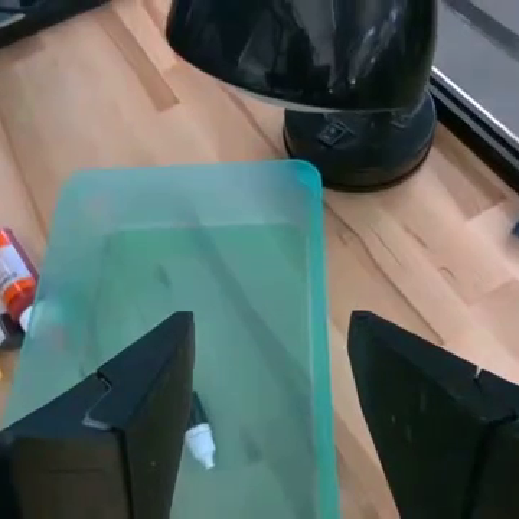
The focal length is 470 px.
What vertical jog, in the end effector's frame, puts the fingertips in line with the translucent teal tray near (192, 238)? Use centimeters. 6.4 down
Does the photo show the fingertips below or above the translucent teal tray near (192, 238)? below
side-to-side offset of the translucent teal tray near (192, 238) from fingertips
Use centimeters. 4.9 left
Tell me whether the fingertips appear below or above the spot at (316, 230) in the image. below
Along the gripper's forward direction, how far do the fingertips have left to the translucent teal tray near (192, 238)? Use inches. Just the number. 10.8
